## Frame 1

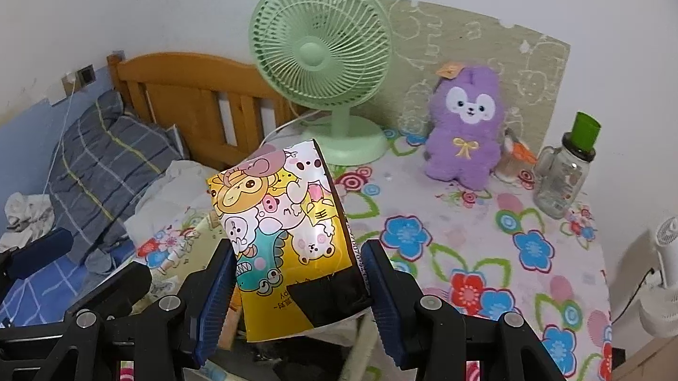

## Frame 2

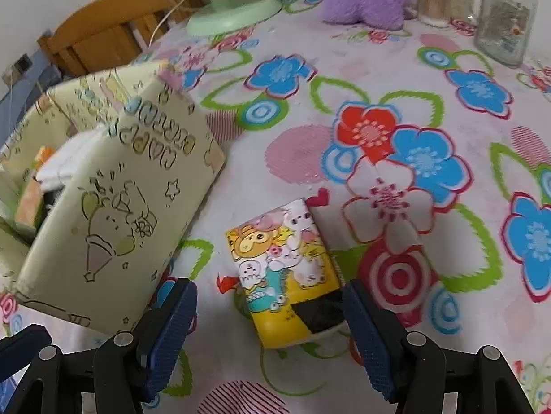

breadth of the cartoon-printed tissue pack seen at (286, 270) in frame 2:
1.9 in
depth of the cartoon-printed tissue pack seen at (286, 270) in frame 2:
5.5 in
